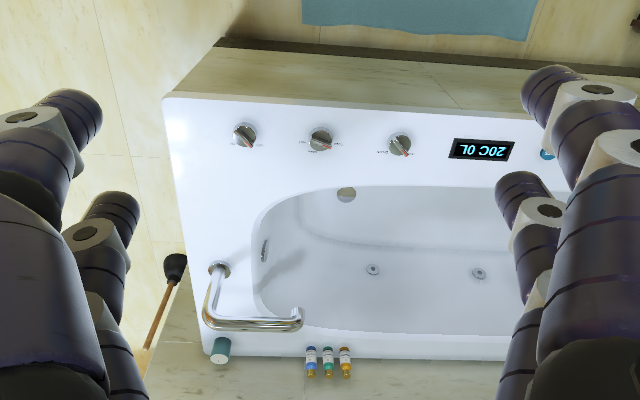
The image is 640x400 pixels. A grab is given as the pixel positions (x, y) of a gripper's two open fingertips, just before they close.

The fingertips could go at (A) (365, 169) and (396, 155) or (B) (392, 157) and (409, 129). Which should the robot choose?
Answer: B

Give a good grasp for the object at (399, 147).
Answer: [[382, 150], [415, 135]]

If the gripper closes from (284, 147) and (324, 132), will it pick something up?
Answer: No

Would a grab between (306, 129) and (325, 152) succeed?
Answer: Yes

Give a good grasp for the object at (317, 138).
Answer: [[303, 139], [338, 137]]

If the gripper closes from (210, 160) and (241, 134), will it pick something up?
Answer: No

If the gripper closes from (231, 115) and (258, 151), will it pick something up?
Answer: Yes

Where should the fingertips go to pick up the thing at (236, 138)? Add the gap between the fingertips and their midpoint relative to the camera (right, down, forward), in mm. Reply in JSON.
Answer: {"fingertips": [[227, 127], [262, 140]], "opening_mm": 68, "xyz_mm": [-142, -125, 704]}

